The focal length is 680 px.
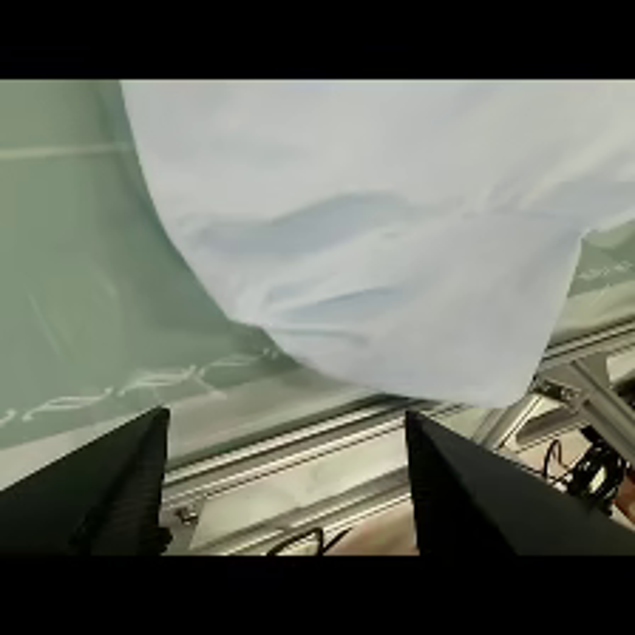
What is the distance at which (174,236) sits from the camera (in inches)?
8.98

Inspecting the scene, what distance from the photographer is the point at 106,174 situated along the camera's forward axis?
7.91 inches

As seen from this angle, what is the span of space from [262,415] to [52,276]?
159mm

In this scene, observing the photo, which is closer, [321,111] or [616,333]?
[321,111]

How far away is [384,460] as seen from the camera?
0.486 meters

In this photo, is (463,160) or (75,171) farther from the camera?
(463,160)

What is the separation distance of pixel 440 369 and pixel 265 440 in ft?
0.339

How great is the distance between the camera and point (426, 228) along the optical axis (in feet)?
0.959

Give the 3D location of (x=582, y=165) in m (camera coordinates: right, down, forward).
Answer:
(0.137, -0.078, 0.327)

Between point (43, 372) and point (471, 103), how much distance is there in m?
0.186

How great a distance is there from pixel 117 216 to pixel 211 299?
6.1cm

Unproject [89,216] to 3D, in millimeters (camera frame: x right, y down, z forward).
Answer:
(-63, -34, 209)

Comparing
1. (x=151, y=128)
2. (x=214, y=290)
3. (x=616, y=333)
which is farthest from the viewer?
(x=616, y=333)

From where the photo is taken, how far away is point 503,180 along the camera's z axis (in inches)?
11.66

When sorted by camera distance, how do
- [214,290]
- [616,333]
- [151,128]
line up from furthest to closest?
[616,333], [214,290], [151,128]

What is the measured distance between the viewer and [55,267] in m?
0.217

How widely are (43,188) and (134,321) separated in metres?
0.071

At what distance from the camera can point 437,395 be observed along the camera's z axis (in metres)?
0.365

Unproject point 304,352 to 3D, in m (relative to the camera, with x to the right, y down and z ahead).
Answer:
(0.004, 0.011, 0.307)

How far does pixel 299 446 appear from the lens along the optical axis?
39.8 centimetres

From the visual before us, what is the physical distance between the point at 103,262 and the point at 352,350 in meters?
0.137

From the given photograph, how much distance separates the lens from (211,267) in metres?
0.247

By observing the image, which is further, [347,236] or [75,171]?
[347,236]
